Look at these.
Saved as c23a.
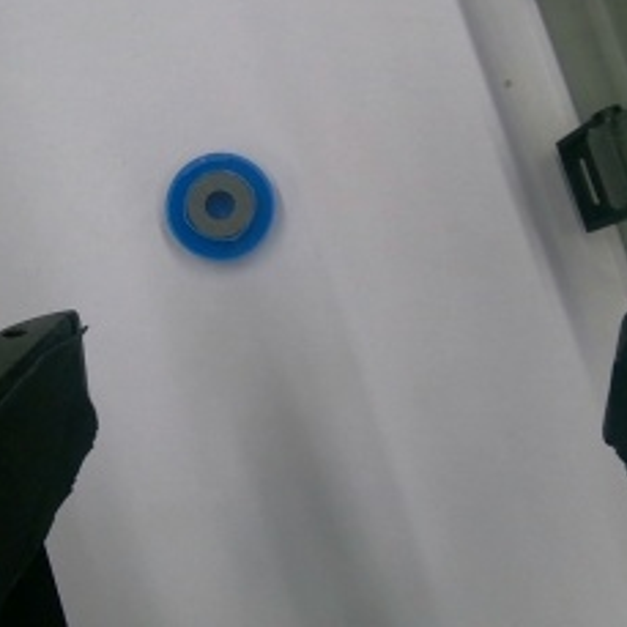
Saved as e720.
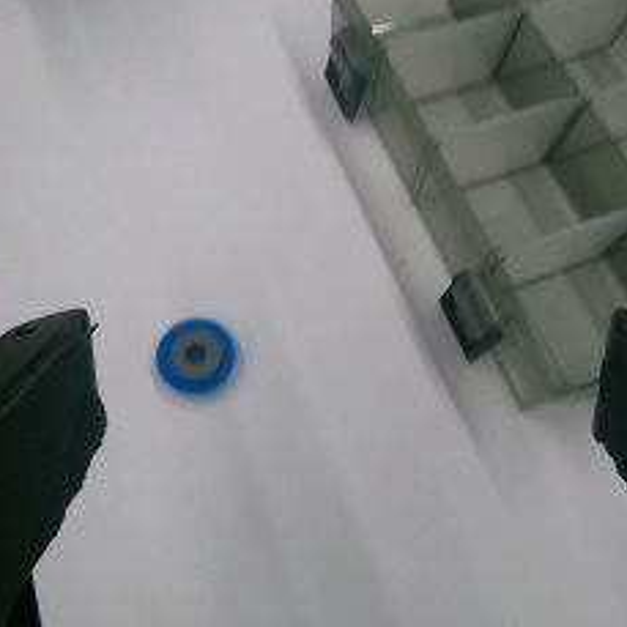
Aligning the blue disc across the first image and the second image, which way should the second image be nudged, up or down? up
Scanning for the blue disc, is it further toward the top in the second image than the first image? no
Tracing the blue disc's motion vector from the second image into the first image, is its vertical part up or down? up
